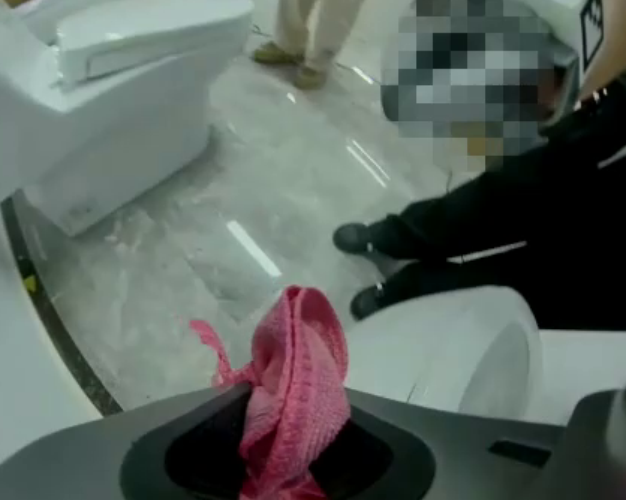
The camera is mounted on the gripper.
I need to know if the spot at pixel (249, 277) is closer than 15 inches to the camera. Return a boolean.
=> False
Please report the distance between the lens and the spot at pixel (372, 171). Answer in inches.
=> I'd estimate 35.7 inches.
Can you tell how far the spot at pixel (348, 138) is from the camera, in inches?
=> Roughly 36.6 inches from the viewpoint.
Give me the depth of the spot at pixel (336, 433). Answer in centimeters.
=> Roughly 6.6 centimeters.
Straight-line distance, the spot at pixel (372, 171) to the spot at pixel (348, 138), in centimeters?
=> Looks like 17.7 centimeters.
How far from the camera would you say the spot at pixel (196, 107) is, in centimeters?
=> Approximately 51.5 centimeters.
